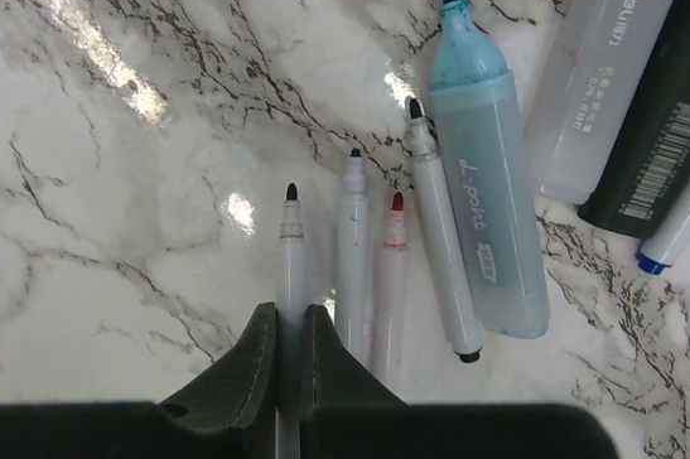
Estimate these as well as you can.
Distance from the jaw tips to the white marker at (659, 254) along the approach axis?
14 millimeters from the fingertips.
Is the white marker at (659, 254) found on the right side of the jaws from the camera's view? (yes/no)
yes
What is the separation between the fingertips and the thin white pen at (292, 280)?
20 millimeters from the fingertips.
